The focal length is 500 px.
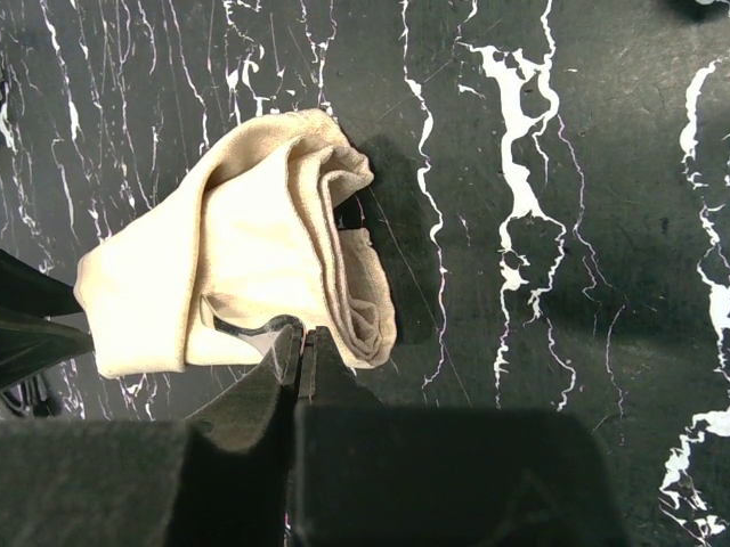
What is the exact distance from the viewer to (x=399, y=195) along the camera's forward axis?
0.21 m

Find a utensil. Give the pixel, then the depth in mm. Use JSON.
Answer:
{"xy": [241, 332], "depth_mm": 250}

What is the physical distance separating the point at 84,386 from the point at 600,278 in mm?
455

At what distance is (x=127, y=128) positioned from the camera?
31.3 centimetres

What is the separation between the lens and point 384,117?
20.9 cm

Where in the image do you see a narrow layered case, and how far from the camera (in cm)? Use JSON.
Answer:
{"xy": [241, 234], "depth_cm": 22.0}

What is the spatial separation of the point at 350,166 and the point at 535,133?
0.07 m

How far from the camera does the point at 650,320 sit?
0.17 m

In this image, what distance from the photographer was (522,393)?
8.05 inches

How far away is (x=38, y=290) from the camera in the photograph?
358mm

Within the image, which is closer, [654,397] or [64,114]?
[654,397]

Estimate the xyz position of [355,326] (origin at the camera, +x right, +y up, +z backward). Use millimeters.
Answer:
(-4, -23, -211)

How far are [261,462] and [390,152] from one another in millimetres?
181

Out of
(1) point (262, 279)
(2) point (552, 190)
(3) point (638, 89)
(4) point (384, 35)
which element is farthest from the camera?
(1) point (262, 279)

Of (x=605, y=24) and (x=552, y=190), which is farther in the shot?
(x=552, y=190)

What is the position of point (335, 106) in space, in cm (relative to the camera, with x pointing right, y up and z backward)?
(-1.3, 7.5, -22.1)

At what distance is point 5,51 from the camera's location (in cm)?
38.3

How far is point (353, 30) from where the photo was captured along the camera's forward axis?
208 mm

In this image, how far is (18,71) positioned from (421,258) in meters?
0.38
